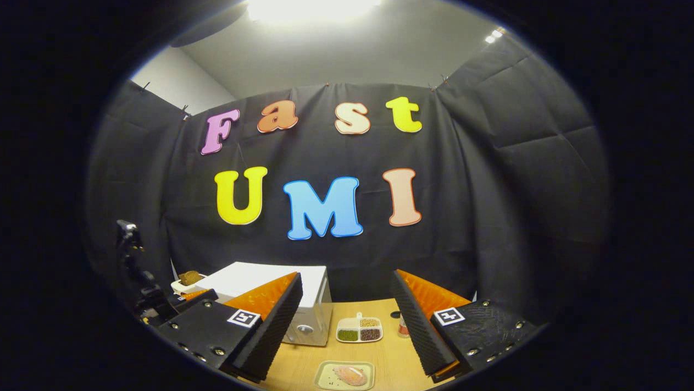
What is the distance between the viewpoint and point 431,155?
71.4 centimetres

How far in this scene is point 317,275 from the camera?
19.54 inches

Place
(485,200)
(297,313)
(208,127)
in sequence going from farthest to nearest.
(208,127) → (485,200) → (297,313)

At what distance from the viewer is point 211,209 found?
25.91 inches

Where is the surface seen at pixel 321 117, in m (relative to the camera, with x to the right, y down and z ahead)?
(-0.117, -0.405, 0.725)

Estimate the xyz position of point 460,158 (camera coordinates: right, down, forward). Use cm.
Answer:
(52.0, -19.9, 67.2)

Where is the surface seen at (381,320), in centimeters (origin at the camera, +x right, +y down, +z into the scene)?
(12.3, 50.6, 46.8)

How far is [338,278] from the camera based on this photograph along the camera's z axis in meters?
0.66

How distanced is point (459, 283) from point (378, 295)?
0.40 metres

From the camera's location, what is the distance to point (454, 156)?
677mm

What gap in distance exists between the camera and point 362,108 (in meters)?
0.74

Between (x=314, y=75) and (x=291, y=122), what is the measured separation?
1.71 meters

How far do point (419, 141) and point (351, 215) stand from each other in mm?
490

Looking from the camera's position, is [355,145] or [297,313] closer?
[297,313]

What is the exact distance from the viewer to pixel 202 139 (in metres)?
0.69

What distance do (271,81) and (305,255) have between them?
8.221 ft

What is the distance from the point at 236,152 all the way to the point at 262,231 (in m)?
0.44

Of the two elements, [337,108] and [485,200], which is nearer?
[485,200]

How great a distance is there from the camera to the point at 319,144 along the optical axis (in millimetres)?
710

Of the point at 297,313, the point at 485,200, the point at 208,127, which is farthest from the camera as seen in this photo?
the point at 208,127

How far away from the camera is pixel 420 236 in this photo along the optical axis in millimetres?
682

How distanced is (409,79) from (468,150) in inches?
67.93
